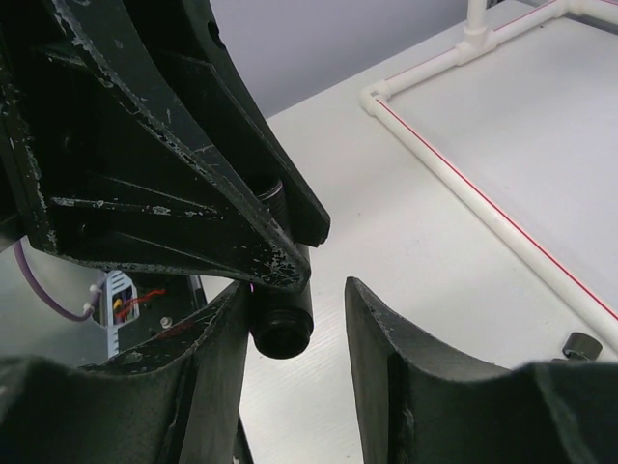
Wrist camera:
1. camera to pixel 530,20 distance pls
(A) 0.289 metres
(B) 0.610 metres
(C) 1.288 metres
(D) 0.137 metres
(B) 0.610 metres
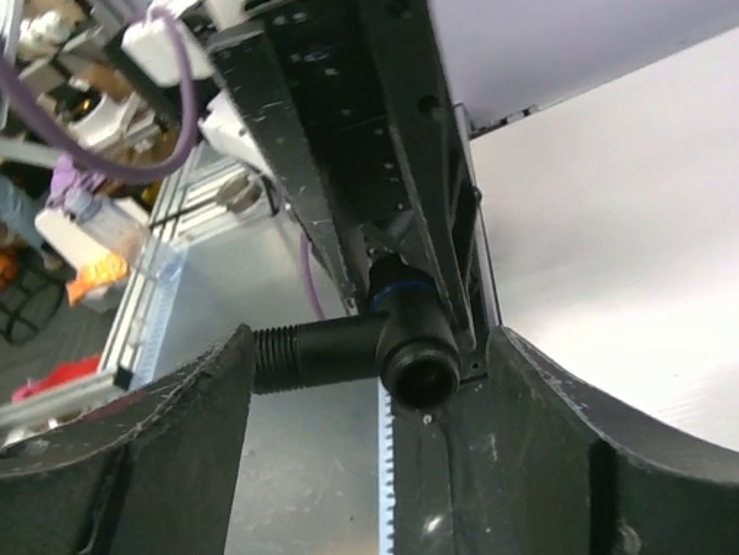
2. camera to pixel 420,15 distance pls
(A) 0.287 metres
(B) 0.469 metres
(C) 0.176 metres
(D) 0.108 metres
(C) 0.176 metres
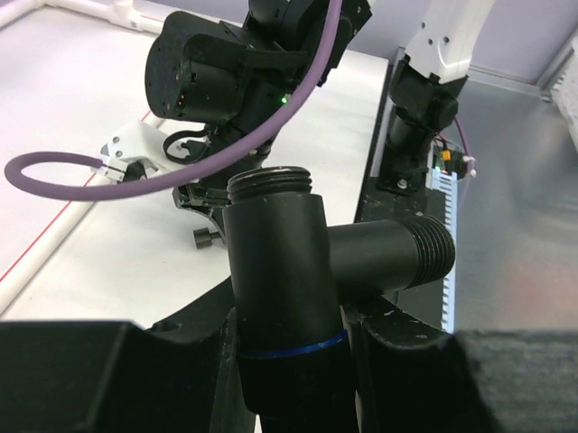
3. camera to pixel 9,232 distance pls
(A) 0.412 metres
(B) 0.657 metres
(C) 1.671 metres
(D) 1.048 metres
(A) 0.412 metres
